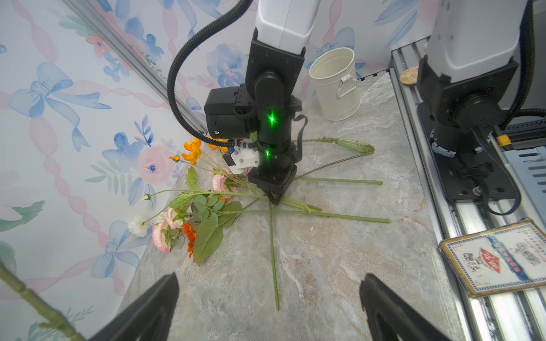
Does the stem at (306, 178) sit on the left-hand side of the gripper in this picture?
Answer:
no
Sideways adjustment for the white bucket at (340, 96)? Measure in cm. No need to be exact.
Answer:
My estimate is 16cm to the right.
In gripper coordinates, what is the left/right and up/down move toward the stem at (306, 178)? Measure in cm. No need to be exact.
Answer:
Move 9cm to the right and 11cm down.
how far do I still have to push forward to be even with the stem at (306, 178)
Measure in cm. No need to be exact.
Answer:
32cm or so.
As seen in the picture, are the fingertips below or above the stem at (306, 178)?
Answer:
The fingertips appear below the stem at (306, 178) in the picture.
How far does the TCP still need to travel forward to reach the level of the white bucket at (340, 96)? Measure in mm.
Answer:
379mm ahead.
